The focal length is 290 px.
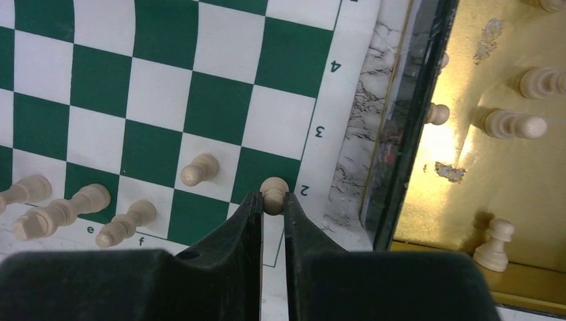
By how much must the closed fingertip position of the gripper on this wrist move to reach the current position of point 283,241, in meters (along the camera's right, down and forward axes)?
(0.004, 0.032, 0.037)

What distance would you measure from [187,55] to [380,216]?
0.446 ft

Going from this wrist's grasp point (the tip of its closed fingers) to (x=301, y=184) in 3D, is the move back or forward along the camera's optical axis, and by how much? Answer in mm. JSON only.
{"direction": "forward", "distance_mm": 28}

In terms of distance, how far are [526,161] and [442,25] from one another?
107 millimetres

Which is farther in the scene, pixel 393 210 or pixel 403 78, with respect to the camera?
pixel 403 78

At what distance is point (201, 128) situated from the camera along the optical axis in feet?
0.573

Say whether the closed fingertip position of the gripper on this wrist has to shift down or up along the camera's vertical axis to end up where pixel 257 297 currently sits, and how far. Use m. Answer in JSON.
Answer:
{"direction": "down", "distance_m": 0.029}

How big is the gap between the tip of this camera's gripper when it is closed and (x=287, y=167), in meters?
0.031

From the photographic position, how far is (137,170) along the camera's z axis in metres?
0.184

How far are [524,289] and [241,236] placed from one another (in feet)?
0.503

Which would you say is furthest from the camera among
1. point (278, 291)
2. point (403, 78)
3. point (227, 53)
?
point (278, 291)

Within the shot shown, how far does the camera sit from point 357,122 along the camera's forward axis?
0.168 metres

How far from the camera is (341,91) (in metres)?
0.164

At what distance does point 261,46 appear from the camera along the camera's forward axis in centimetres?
16.2

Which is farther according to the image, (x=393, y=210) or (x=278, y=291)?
(x=278, y=291)

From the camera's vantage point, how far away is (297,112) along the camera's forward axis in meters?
0.168

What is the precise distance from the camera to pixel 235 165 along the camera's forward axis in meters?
0.178

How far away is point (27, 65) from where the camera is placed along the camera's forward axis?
17.5 cm

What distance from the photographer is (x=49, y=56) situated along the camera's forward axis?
0.173 meters

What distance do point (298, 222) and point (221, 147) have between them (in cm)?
9.2

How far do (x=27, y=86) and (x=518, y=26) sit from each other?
283mm

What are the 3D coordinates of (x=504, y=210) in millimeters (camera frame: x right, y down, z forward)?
(129, 29, 169)

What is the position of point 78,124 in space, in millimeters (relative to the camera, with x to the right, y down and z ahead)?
(-130, -24, 180)

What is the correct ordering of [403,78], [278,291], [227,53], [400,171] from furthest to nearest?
[278,291] > [227,53] > [403,78] > [400,171]

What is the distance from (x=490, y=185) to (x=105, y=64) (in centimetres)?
23.7

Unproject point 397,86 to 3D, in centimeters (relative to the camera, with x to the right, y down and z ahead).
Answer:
(5.9, -4.0, 15.2)

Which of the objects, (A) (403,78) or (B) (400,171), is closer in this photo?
(B) (400,171)
